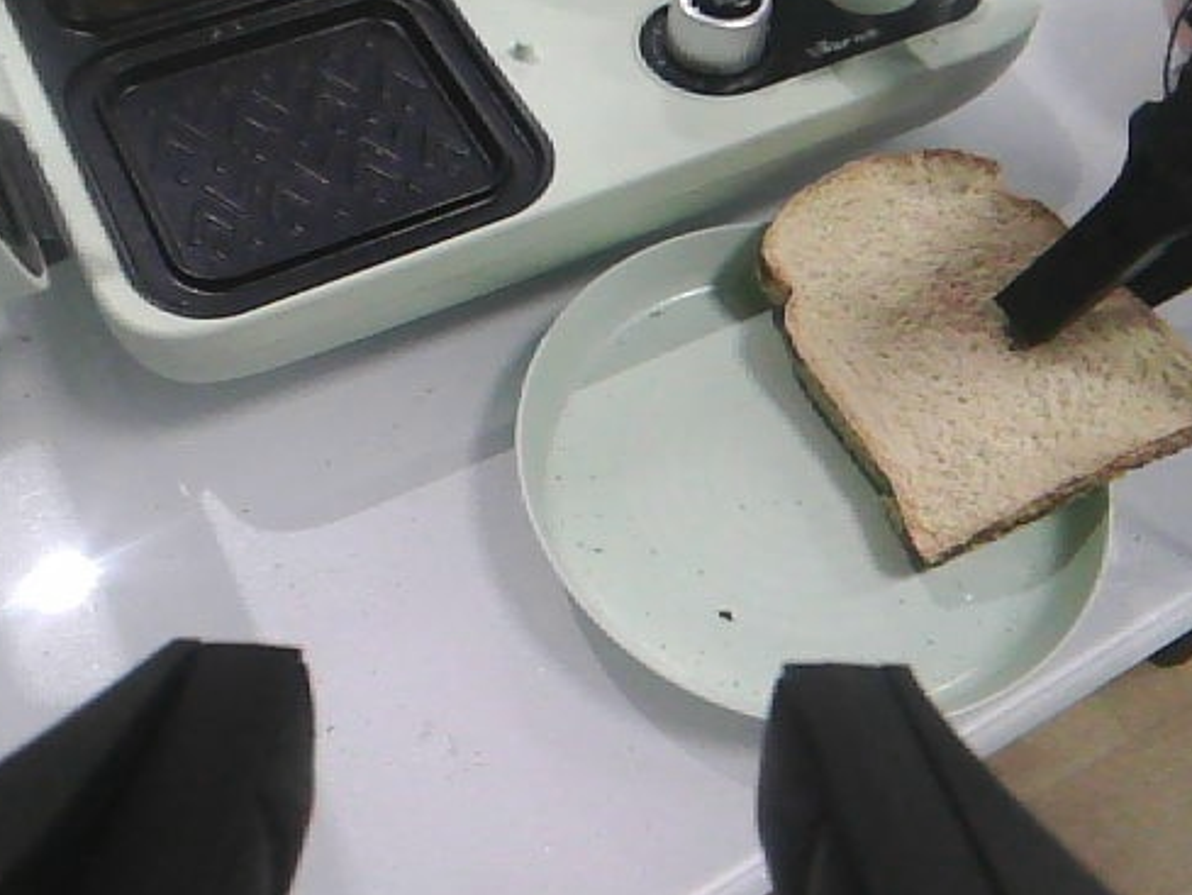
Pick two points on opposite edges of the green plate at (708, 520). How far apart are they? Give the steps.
Physical size: about 17.9 cm
Opposite edges: (548, 331), (1015, 683)
Apparent size = sqrt((1015 - 548)^2 + (683 - 331)^2) = 585 px
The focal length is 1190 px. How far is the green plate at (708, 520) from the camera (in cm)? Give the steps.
Depth = focal length * physical size / apparent size = 1190 * 17.9 / 585 = 36.4 cm
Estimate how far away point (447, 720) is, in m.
0.349
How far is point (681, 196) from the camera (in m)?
0.405
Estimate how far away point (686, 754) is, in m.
0.346
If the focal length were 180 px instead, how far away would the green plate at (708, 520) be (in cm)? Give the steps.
Depth = focal length * physical size / apparent size = 180 * 17.9 / 585 = 5.5 cm
